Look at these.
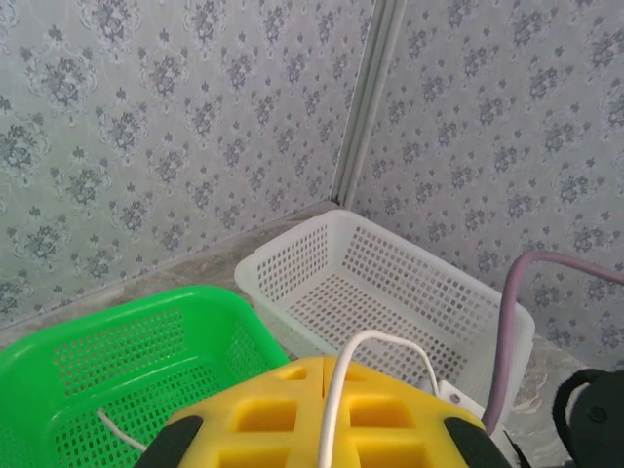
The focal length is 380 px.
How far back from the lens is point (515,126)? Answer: I'd estimate 63.5 centimeters.
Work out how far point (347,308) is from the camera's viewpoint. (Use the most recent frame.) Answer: Roughly 60.9 centimeters from the viewpoint.
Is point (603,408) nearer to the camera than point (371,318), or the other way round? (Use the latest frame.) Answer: Point (603,408) is closest.
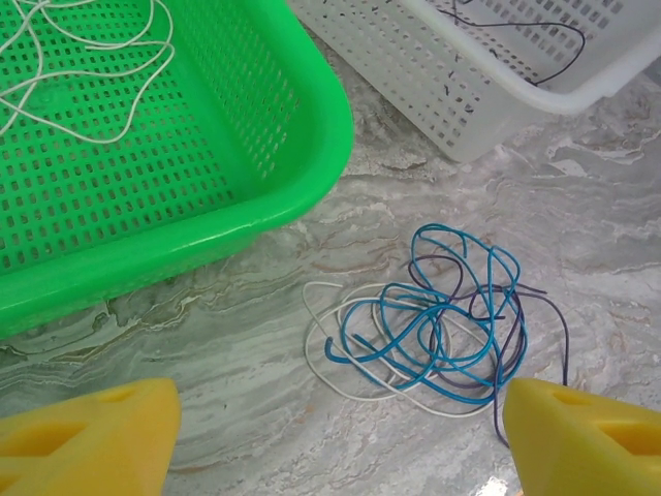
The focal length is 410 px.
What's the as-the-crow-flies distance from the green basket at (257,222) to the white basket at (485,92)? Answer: Roughly 17.6 centimeters.
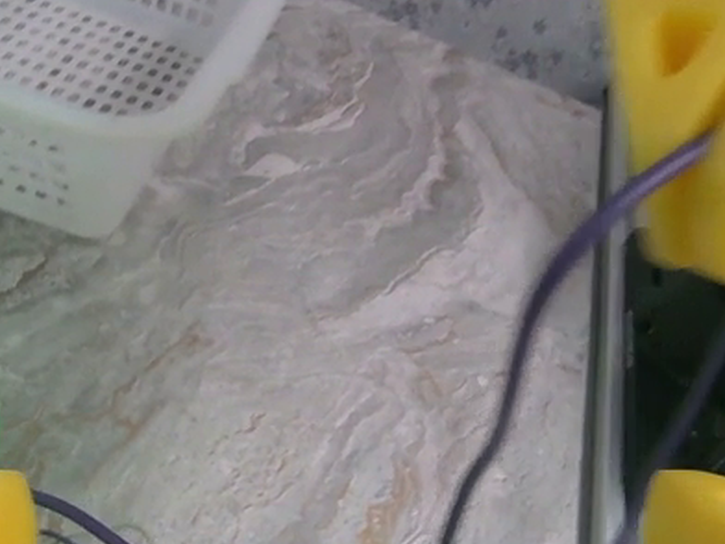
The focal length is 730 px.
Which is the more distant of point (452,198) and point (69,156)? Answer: Point (452,198), it's more distant.
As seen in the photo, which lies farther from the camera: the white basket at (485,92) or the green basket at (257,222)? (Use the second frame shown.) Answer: That would be the white basket.
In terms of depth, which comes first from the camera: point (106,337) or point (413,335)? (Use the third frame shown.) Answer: Point (106,337), by the look of it.
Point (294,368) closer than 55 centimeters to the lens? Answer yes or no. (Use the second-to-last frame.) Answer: yes
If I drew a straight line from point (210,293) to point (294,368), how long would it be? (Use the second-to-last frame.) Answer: Roughly 6.5 centimeters.
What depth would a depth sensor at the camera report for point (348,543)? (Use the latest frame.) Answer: It's roughly 29.0 centimeters from the lens.
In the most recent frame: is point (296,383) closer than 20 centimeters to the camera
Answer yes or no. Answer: no
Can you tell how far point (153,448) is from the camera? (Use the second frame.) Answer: It's 8.3 centimeters away.
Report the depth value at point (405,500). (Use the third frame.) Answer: Looks like 31.1 centimeters.
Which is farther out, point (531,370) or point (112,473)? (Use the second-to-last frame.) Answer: Point (531,370) is further away.
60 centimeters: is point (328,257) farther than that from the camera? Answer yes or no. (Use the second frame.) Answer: no
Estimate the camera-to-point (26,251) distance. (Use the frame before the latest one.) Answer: Approximately 21.8 centimeters.
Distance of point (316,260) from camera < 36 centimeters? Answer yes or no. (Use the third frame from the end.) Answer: no
